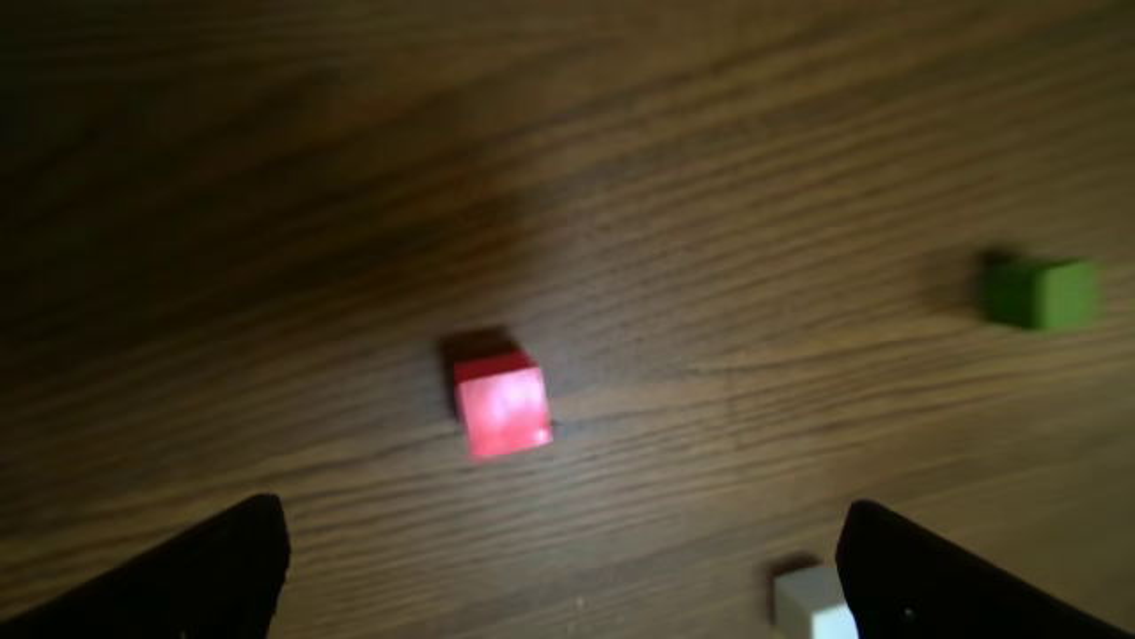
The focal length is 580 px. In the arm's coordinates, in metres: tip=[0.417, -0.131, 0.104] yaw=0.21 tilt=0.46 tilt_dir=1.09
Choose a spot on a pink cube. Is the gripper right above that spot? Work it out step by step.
Pink cube: at (500, 402)
Going straight down, the gripper lands at: (489, 404)
Error right in the picture ≈ 0.004 m
Error up in the picture ≈ 0.000 m
Picture right, in the arm's axes = (cos(yaw), sin(yaw)) = (cos(0.21), sin(0.21)) = (0.978, 0.208)
Picture up, in the arm's axes = (-sin(yaw), cos(yaw)) = (-0.208, 0.978)
Move = error right × picture right + error up × picture up = 0.004 × (0.978, 0.208) + 0.000 × (-0.208, 0.978) = (0.004, 0.001) m
Goal = tip + move = (0.417, -0.131) + (0.004, 0.001) = (0.421, -0.130) m
Length of the move = √(0.004² + 0.001²) = 0.004 m
Lined up (within 0.02 m)? 0.004 < 0.02, so yes
